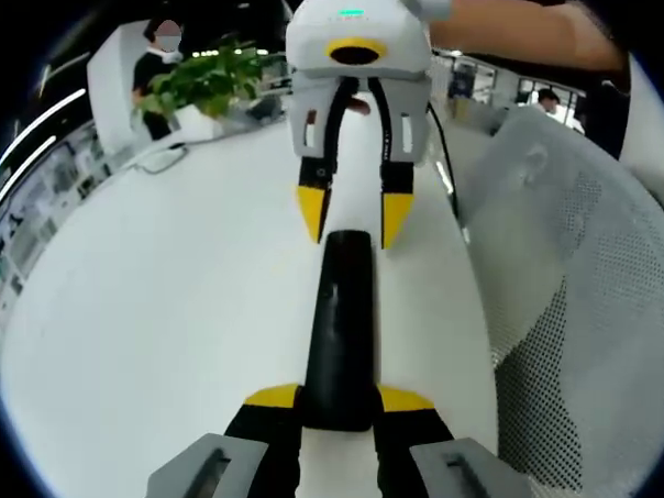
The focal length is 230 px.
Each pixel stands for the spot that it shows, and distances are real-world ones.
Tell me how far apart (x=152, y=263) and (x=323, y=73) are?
0.817ft

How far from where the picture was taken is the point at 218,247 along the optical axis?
0.215m

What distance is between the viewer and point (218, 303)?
16.7cm

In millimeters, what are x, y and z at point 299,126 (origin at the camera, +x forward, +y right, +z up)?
(148, -23, 87)

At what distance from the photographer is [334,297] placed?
14.4 centimetres

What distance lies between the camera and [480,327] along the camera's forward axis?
0.458 feet

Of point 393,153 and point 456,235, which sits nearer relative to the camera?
point 393,153

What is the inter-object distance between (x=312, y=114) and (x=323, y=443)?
0.207m

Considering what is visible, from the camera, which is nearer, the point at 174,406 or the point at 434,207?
the point at 174,406

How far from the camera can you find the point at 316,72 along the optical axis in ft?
0.389

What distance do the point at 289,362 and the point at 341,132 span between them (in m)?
0.480

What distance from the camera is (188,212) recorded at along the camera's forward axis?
0.891 feet

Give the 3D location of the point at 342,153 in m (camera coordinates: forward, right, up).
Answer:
(0.374, 0.017, 0.164)

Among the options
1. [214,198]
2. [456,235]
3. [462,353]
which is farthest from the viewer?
[214,198]

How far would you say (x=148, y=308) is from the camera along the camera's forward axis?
163 millimetres

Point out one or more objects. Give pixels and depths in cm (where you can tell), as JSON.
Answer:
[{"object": "remote control", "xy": [340, 325], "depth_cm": 12.9}, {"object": "white table", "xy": [153, 316], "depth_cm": 15.7}, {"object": "potted plant", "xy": [207, 84]}, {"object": "mesh chair", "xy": [582, 316]}]

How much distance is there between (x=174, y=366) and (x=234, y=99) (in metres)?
0.632

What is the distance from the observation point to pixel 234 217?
252mm
